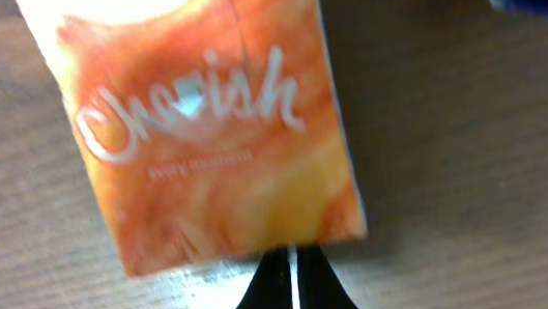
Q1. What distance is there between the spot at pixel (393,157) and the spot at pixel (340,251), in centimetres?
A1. ~3.1cm.

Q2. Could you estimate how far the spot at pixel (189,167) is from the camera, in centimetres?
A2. ~6.5cm.

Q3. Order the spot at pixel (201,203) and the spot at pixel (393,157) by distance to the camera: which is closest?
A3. The spot at pixel (201,203).

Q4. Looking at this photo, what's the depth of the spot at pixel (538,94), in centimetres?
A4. ~8.3cm.

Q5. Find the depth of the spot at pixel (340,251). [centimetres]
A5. ~9.7cm.

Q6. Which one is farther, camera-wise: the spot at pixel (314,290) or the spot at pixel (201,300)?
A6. The spot at pixel (201,300).

